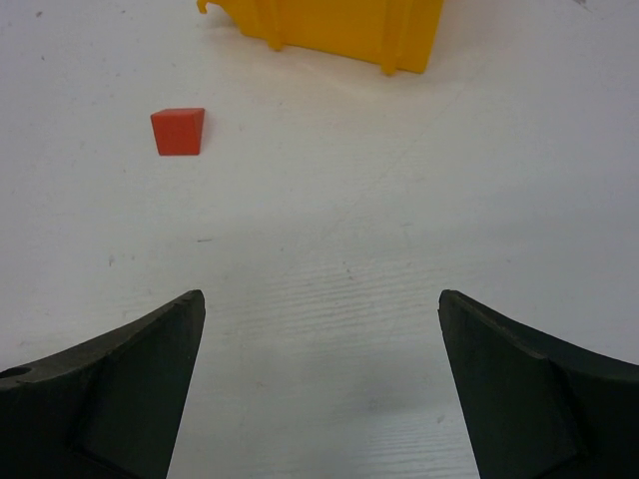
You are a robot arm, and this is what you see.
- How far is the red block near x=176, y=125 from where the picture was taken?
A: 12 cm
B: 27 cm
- B
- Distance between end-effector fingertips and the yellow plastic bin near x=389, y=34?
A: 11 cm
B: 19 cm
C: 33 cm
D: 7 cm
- B
